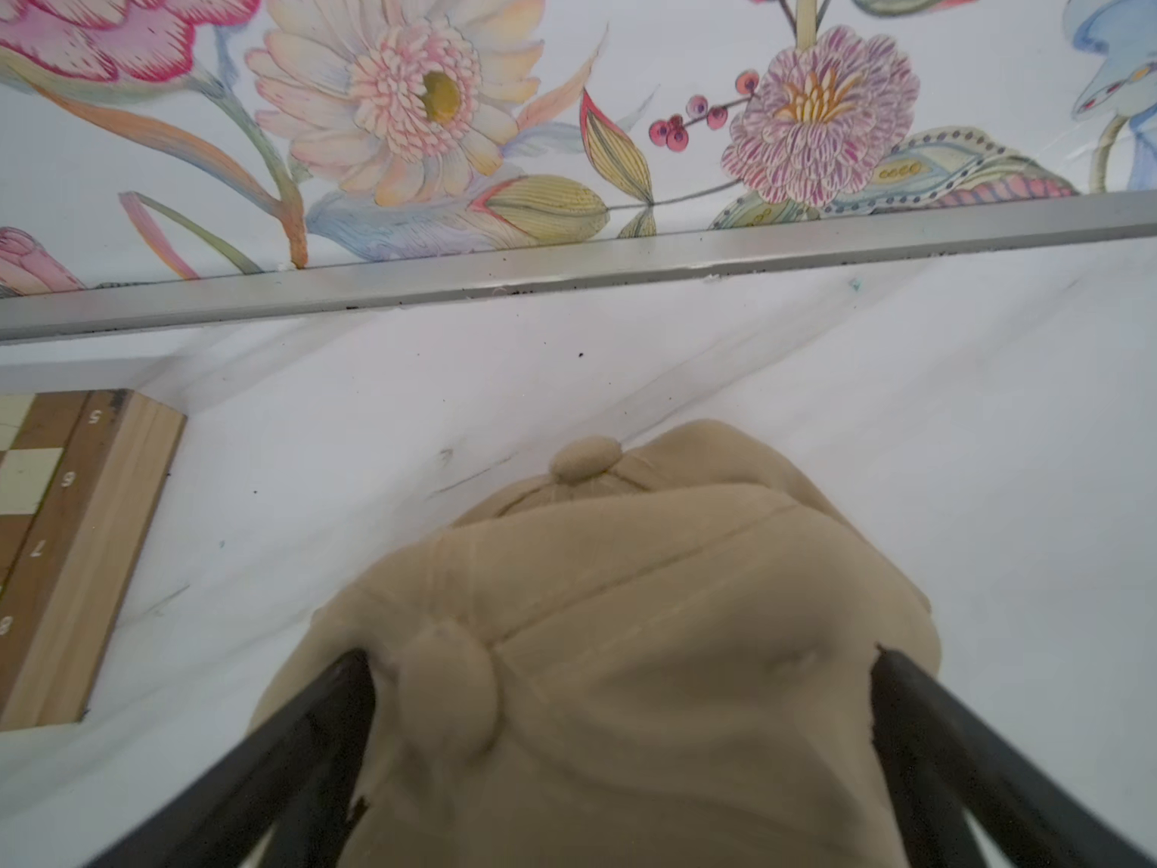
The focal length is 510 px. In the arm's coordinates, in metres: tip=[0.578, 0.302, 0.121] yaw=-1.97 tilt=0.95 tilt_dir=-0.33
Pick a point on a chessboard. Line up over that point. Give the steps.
Chessboard: pixel (39, 472)
Where the gripper would land: (648, 683)
Offset right in the image ~ -0.233 m
Offset up in the image ~ 0.063 m
Image right, in the arm's axes = (cos(yaw), sin(yaw)) = (cos(-1.97), sin(-1.97)) = (-0.389, -0.921)
Image up, in the arm's axes = (-sin(yaw), cos(yaw)) = (0.921, -0.389)
Move = offset right * image right + offset up * image up = -0.233 * (-0.389, -0.921) + 0.063 * (0.921, -0.389) = (0.149, 0.190) m
Target = tip + move = (0.578, 0.302) + (0.149, 0.190) = (0.727, 0.492) m
Length of the move = sqrt(0.149**2 + 0.190**2) = 0.241 m
Lined up to begin with (within 0.02 m)? 0.241 >= 0.02, so no
